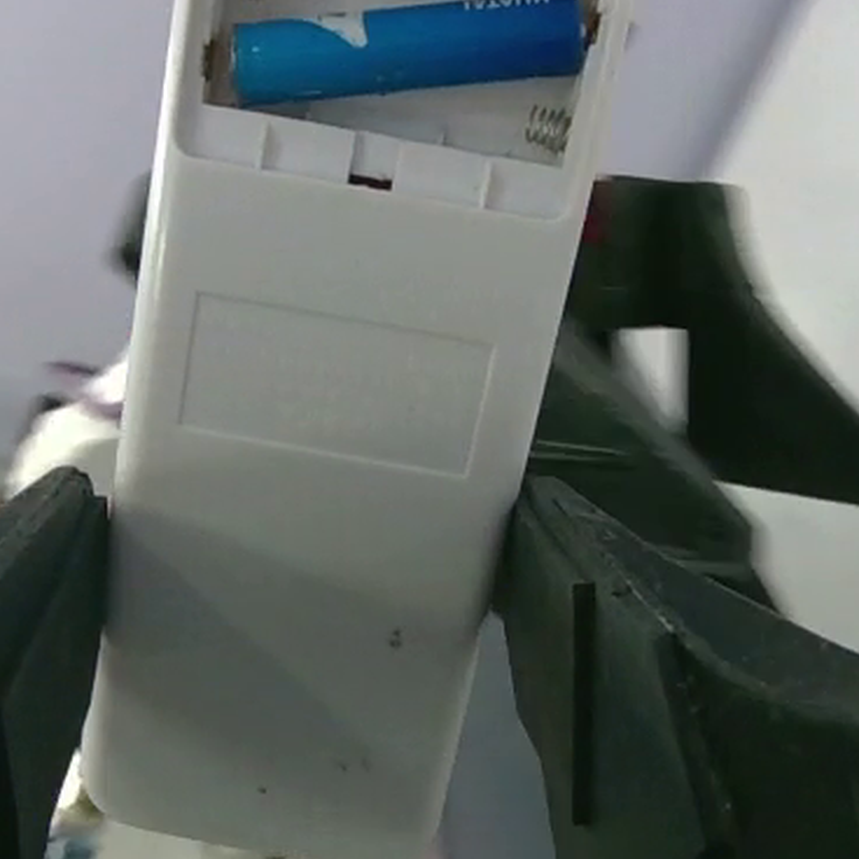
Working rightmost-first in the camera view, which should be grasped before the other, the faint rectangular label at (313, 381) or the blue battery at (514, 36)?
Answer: The blue battery.
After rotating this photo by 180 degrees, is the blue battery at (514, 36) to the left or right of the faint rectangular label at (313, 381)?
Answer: Left.
